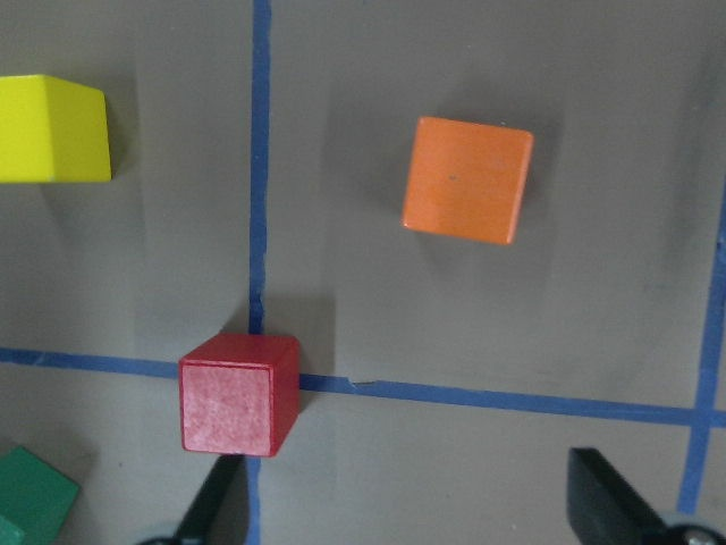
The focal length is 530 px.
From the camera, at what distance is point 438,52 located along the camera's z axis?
10.52 inches

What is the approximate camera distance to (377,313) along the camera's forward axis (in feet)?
0.964

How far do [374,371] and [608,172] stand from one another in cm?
16.2

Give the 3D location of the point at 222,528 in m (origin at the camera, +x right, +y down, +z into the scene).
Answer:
(-0.033, 0.059, 0.121)

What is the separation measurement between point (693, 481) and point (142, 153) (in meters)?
0.353

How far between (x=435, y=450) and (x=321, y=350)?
8.6 cm

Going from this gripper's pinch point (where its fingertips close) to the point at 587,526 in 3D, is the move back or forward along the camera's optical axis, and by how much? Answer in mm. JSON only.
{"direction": "back", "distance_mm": 27}

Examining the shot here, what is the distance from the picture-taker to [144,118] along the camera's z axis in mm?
291

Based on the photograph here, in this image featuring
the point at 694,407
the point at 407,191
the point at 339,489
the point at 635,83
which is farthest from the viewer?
the point at 339,489

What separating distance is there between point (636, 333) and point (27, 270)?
0.350m

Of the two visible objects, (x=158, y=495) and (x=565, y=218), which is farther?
(x=158, y=495)

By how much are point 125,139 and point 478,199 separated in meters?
0.199

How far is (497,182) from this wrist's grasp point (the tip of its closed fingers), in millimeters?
125

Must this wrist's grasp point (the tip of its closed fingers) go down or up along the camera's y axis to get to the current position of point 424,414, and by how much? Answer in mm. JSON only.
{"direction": "down", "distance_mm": 23}

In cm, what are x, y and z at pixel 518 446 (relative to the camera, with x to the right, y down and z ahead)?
(8.6, 9.7, 29.5)

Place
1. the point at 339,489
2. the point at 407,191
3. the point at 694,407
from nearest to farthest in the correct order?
the point at 407,191
the point at 694,407
the point at 339,489

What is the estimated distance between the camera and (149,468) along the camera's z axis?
0.329 metres

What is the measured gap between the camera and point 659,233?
26.7cm

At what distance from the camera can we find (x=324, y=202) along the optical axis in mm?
287

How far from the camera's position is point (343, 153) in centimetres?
28.2

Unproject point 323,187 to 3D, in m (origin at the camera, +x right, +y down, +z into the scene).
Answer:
(-0.023, -0.046, 0.286)

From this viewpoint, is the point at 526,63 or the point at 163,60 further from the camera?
the point at 163,60

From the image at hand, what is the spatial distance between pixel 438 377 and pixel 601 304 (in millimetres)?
95

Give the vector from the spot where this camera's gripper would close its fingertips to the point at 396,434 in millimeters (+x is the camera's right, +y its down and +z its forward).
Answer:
(6, 35, 144)

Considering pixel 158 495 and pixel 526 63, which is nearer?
pixel 526 63

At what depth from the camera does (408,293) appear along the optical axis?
289mm

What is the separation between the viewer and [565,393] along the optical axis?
0.940 ft
